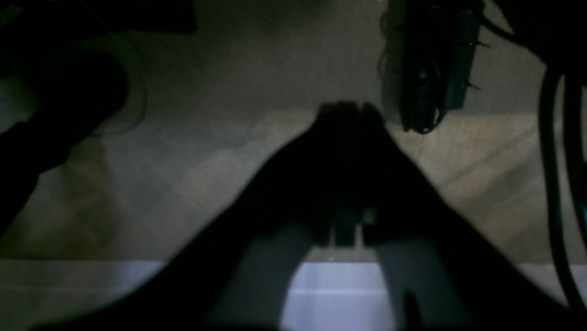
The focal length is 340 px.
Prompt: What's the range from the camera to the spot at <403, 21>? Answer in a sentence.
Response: The spot at <403, 21> appears at a camera distance of 54 centimeters.

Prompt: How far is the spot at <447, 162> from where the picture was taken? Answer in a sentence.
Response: The estimated depth of the spot at <447, 162> from the camera is 77 centimeters.

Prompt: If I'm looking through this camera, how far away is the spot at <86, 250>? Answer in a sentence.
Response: Seen from the camera, the spot at <86, 250> lies at a depth of 115 centimeters.

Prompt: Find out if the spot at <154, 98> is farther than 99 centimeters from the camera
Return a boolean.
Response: false

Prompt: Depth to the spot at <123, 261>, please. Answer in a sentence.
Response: Along the camera's viewing axis, the spot at <123, 261> is 117 centimeters out.

